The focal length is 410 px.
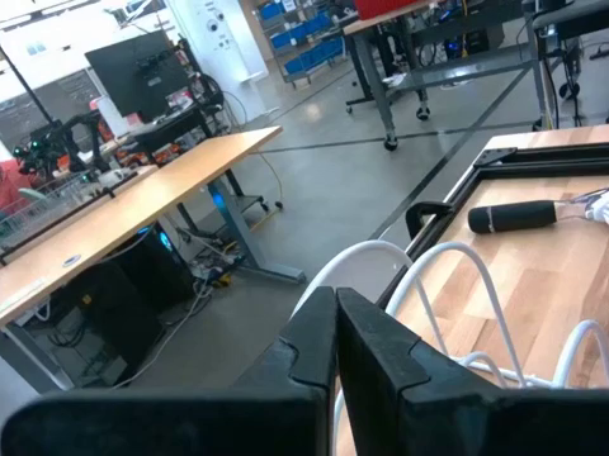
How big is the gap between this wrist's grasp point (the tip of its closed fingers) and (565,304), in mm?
448

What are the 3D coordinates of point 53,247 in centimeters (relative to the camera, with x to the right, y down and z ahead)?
(-112.7, 8.8, 181.6)

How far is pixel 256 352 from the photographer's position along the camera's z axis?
1893 mm

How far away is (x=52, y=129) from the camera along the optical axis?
2.443 m

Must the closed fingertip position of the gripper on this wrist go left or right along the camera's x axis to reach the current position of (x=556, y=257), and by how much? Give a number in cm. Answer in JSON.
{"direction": "right", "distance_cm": 30.7}

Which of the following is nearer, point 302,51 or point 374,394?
point 374,394

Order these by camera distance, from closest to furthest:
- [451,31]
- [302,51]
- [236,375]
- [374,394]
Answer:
[374,394]
[236,375]
[451,31]
[302,51]

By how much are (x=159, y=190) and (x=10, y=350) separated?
90.5cm

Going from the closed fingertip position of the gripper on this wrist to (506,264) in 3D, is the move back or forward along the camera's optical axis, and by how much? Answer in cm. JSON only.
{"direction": "forward", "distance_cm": 43.3}

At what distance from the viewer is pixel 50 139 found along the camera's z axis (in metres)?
2.409

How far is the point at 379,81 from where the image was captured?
3.083m

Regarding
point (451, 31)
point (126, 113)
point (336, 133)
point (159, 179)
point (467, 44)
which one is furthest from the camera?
point (336, 133)

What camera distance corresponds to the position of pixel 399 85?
3399 millimetres

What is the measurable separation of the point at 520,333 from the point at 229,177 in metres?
3.121

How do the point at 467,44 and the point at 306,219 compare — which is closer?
the point at 306,219

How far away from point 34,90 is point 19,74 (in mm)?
120

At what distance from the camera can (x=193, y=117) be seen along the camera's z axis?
2.755 m

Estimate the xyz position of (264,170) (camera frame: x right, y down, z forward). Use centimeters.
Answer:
(-39.7, -56.8, 405.9)

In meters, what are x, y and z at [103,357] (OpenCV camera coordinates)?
(-1.017, 0.657, 2.042)

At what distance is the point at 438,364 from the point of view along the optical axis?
65 mm

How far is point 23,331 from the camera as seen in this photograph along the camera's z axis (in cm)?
173.0

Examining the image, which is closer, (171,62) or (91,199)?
(91,199)

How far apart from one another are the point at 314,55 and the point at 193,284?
4.033m

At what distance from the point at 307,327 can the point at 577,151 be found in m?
0.754

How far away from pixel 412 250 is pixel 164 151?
8.337 feet

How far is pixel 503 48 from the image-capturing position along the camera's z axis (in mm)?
3156

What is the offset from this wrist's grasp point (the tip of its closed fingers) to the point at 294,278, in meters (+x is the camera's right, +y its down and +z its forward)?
(-0.062, 0.252, 2.122)
